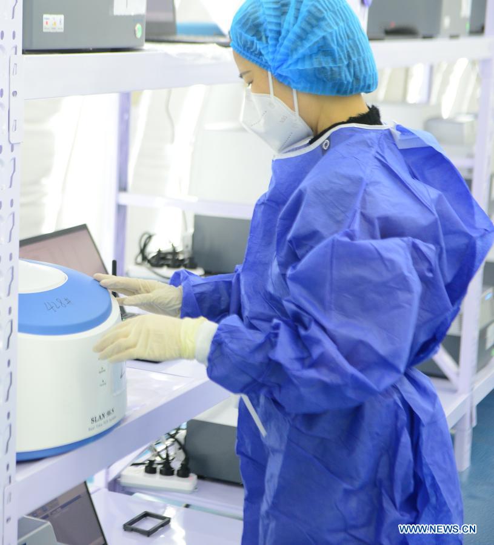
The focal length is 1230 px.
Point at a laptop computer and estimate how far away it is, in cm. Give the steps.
Location: (65, 250)
Edges: (20, 243), (100, 255)
Size in pixels = sqrt((100 - 20)^2 + (255 - 243)^2) = 81 px
Real size ≈ 18.5 cm
Distance = focal length * real size / size in pixels = 1230 * 18.5 / 81 = 280.9 cm
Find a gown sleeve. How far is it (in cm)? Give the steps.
Location: (339, 326)
Edges: (224, 386), (439, 275)
Size in pixels = sqrt((439 - 224)^2 + (386 - 275)^2) = 242 px
Real size ≈ 38.7 cm
Distance = focal length * real size / size in pixels = 1230 * 38.7 / 242 = 196.7 cm
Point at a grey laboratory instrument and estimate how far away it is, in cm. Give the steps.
Location: (214, 442)
Edges: (213, 478), (216, 405)
Size in pixels = sqrt((216 - 213)^2 + (478 - 405)^2) = 73 px
Real size ≈ 18.6 cm
Distance = focal length * real size / size in pixels = 1230 * 18.6 / 73 = 313.4 cm
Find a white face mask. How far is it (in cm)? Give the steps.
Location: (274, 119)
Edges: (245, 97), (301, 141)
Size in pixels = sqrt((301 - 245)^2 + (141 - 97)^2) = 71 px
Real size ≈ 13.1 cm
Distance = focal length * real size / size in pixels = 1230 * 13.1 / 71 = 226.9 cm
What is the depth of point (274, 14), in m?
2.163
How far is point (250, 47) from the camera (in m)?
2.196
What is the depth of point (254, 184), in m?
3.577
